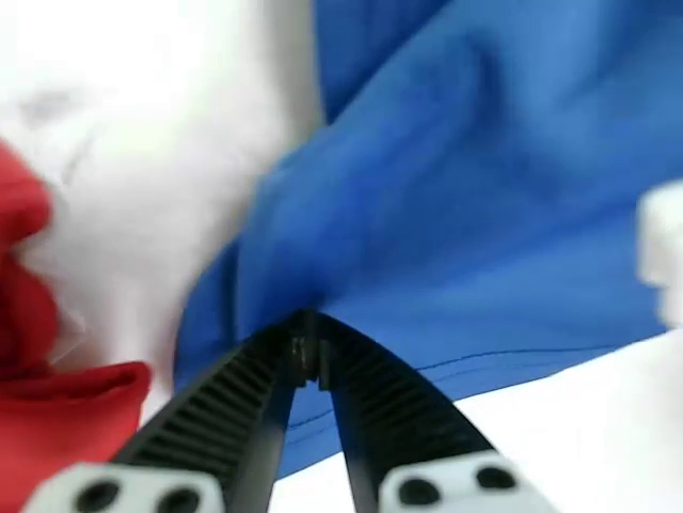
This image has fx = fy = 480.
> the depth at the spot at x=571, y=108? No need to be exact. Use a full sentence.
The spot at x=571, y=108 sits 0.12m from the camera.
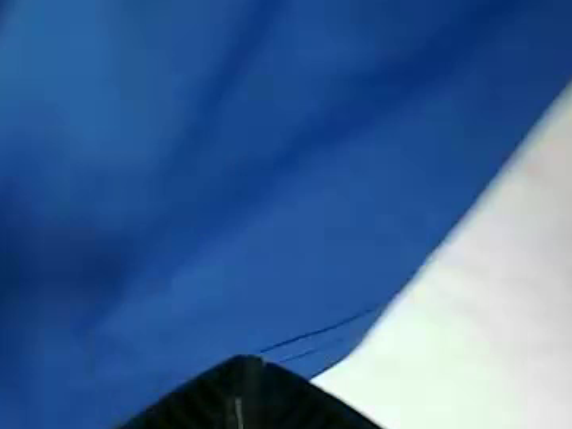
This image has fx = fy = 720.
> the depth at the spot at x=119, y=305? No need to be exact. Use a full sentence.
The spot at x=119, y=305 sits 0.19m from the camera.
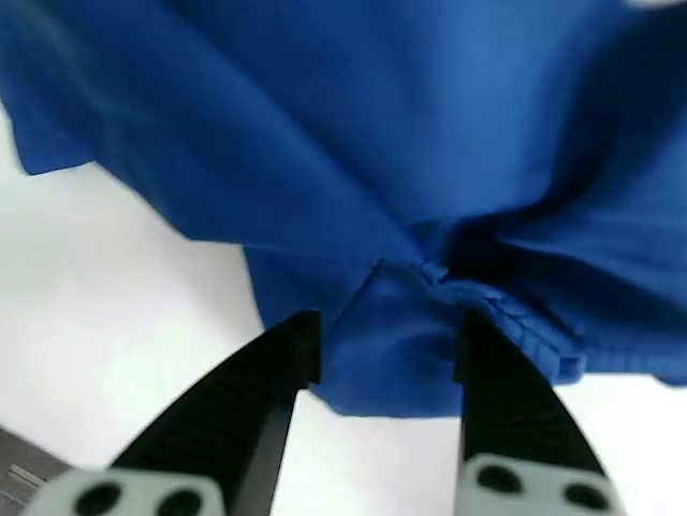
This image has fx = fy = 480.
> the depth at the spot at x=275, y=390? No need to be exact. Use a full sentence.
The spot at x=275, y=390 sits 0.10m from the camera.
